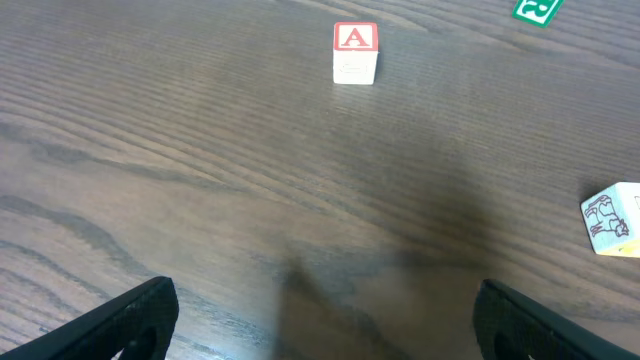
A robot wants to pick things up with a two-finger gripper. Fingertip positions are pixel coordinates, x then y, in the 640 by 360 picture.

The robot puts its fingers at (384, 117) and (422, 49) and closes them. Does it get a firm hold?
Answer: No

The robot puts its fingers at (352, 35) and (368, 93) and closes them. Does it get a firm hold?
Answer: Yes

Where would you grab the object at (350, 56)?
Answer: [[318, 62], [389, 63]]

